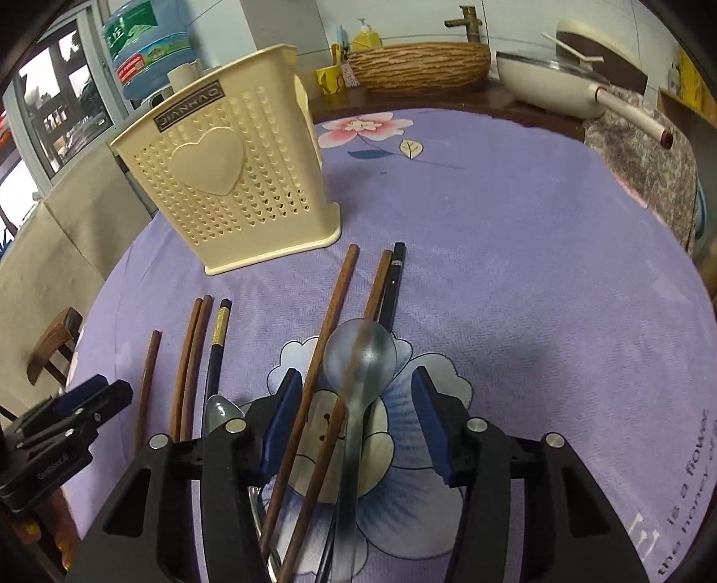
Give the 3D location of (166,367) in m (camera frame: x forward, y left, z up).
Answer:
(0.176, 0.152, -0.052)

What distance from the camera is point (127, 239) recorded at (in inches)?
28.32

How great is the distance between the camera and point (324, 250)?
0.704 feet

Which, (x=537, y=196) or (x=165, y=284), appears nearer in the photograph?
(x=537, y=196)

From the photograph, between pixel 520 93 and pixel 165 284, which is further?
pixel 520 93

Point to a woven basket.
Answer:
(421,64)

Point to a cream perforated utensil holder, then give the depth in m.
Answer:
(232,166), 0.153 m

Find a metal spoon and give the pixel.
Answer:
(359, 355)

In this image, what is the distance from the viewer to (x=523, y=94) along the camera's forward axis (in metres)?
0.380

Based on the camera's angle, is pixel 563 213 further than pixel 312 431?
Yes

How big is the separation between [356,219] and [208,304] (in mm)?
145

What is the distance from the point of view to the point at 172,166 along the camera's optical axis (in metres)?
0.140

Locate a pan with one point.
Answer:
(551, 86)

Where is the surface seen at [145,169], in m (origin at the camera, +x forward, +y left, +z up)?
(0.136, 0.153, 0.096)

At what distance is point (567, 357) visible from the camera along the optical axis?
0.379ft

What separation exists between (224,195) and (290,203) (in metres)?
0.050

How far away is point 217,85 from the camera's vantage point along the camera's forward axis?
10.5cm

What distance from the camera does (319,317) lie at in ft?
0.576

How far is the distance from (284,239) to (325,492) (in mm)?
180

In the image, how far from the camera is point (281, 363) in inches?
6.32

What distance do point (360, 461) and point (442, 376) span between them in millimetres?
59
